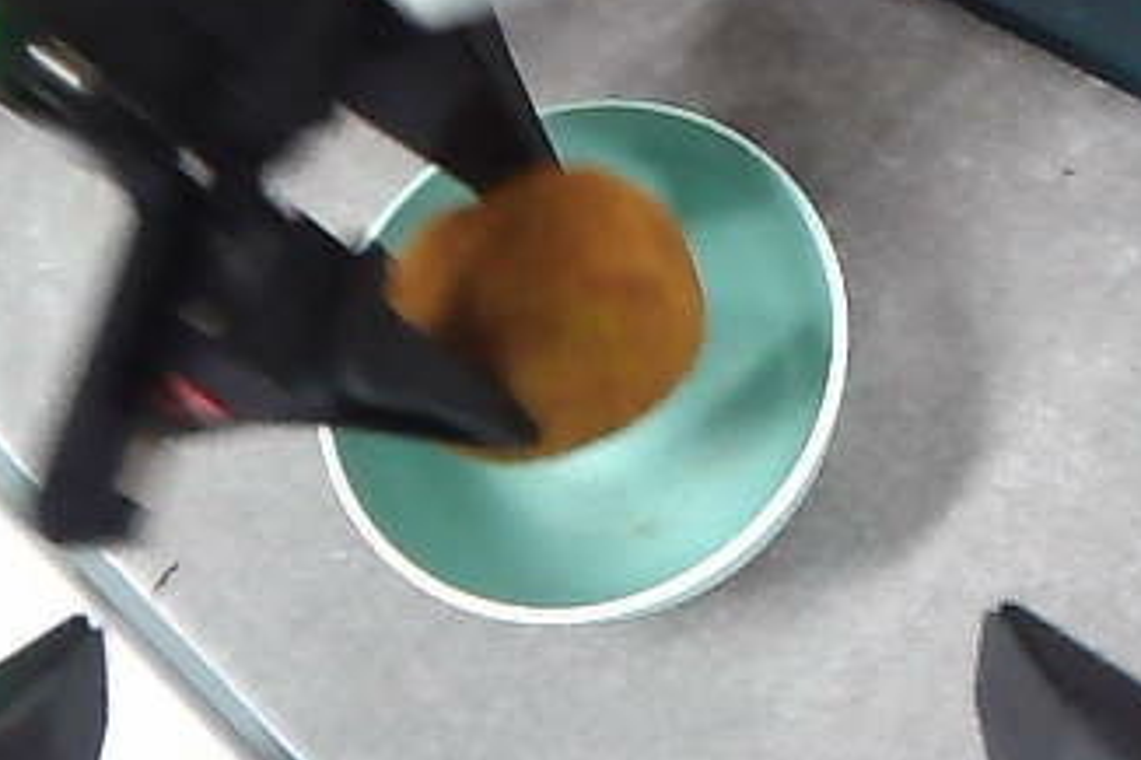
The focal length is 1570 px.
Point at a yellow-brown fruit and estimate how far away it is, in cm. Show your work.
Location: (544, 306)
Opposite edges: (480, 196), (660, 406)
Size in the image = √((660 − 480)² + (406 − 196)²) = 277 px
Real size ≈ 5.3 cm
Distance from the camera = focal length × real size ÷ size in the image = 1570 × 5.3 ÷ 277 = 30.0 cm
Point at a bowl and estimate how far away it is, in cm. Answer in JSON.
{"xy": [747, 443], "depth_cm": 36.5}
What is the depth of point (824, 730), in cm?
34.7
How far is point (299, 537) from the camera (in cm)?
40.4
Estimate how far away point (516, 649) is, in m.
0.375
